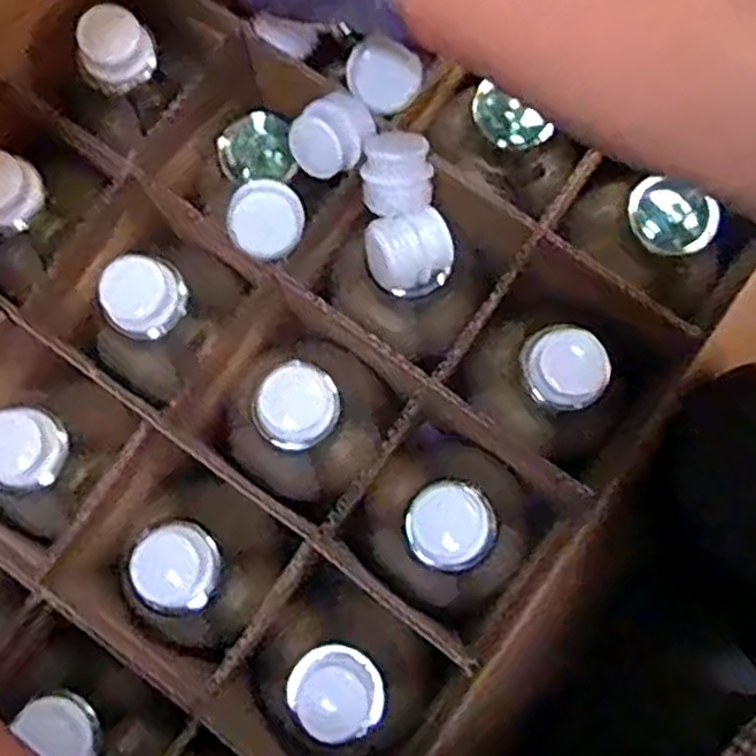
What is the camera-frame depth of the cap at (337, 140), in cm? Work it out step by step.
Opposite edges: (361, 102), (301, 169)
Actual size parallel to the image plane ≈ 5.5 cm
Apparent size = √((361 − 301)² + (169 − 102)²) = 90 px
Focal length ≈ 800 px
Depth = focal length × actual size / apparent size = 800 × 5.5 / 90 = 48.9 cm
